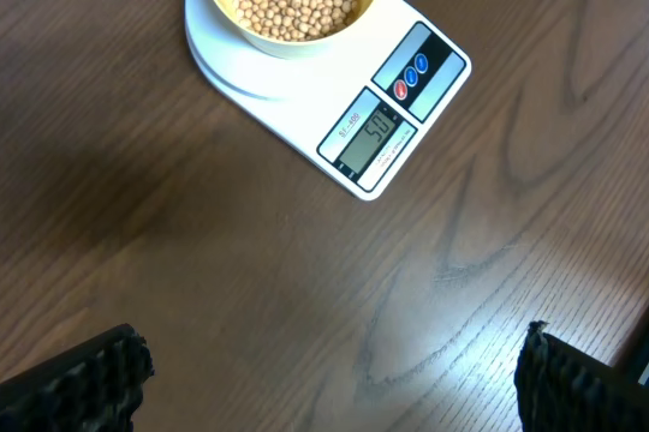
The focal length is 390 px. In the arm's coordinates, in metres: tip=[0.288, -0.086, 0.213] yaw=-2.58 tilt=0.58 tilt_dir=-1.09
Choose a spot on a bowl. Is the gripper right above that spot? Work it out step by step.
Bowl: at (280, 48)
Going straight down, the gripper lands at: (319, 292)
Gap right in the picture ≈ -0.031 m
Gap up in the picture ≈ 0.165 m
Picture right, in the arm's axes = (cos(yaw), sin(yaw)) = (cos(-2.58), sin(-2.58)) = (-0.846, -0.533)
Picture up, in the arm's axes = (-sin(yaw), cos(yaw)) = (0.533, -0.846)
Move = gap right × picture right + gap up × picture up = -0.031 × (-0.846, -0.533) + 0.165 × (0.533, -0.846) = (0.114, -0.123) m
Target = tip + move = (0.288, -0.086) + (0.114, -0.123) = (0.402, -0.209) m
Distance to move = √(0.114² + (-0.123)²) = 0.168 m
Lined up (within 0.02 m)? 0.168 ≥ 0.02, so no
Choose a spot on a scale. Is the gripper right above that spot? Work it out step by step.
Scale: at (352, 101)
Going straight down, the gripper lands at: (319, 292)
Gap right in the picture ≈ 0.022 m
Gap up in the picture ≈ 0.150 m
Picture right, in the arm's axes = (cos(yaw), sin(yaw)) = (cos(-2.58), sin(-2.58)) = (-0.846, -0.533)
Picture up, in the arm's axes = (-sin(yaw), cos(yaw)) = (0.533, -0.846)
Move = gap right × picture right + gap up × picture up = 0.022 × (-0.846, -0.533) + 0.150 × (0.533, -0.846) = (0.061, -0.139) m
Target = tip + move = (0.288, -0.086) + (0.061, -0.139) = (0.349, -0.225) m
Distance to move = √(0.061² + (-0.139)²) = 0.152 m
Lined up (within 0.02 m)? 0.152 ≥ 0.02, so no
